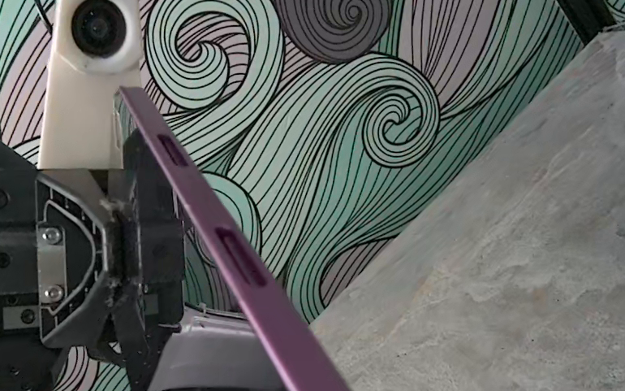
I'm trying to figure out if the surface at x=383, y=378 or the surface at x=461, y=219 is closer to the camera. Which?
The surface at x=383, y=378
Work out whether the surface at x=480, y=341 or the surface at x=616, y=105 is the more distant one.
The surface at x=616, y=105
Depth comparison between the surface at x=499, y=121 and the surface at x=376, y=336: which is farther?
The surface at x=499, y=121
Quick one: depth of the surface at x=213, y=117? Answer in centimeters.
69.7 cm
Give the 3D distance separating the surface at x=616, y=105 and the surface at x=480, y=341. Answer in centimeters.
28.8 cm
